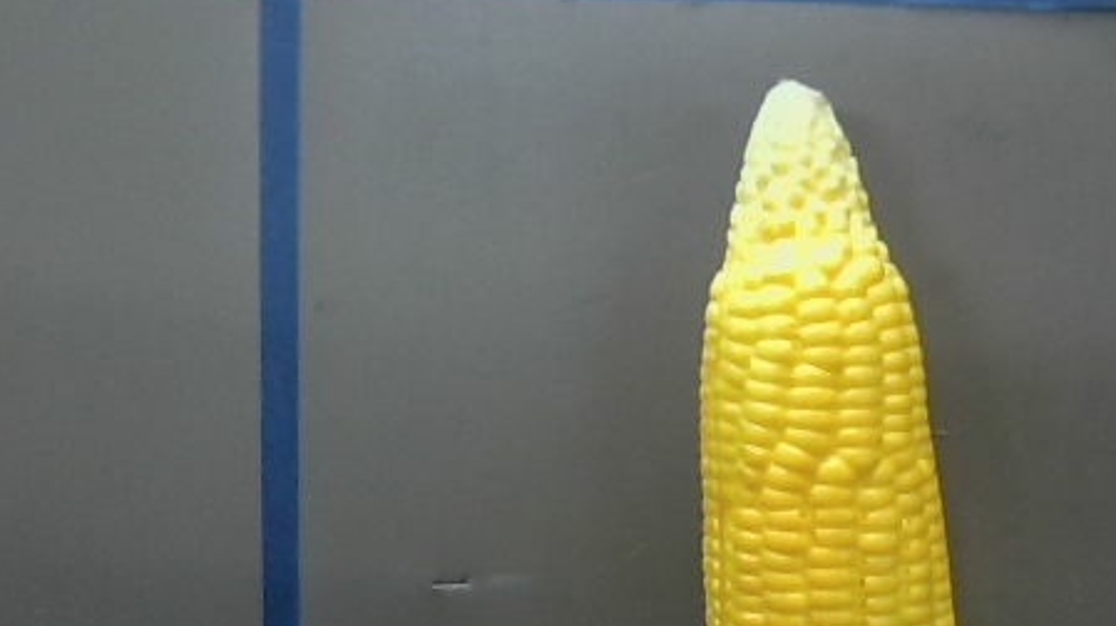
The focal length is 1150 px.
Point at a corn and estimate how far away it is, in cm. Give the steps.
Position in the image: (826, 562)
Opposite edges: (704, 557), (943, 544)
Span in pixels = sqrt((943 - 704)^2 + (557 - 544)^2) = 239 px
Real span: about 4.5 cm
Distance = focal length * real span / span in pixels = 1150 * 4.5 / 239 = 21.7 cm
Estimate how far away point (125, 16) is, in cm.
26.2
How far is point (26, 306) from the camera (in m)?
0.28
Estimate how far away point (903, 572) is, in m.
0.21
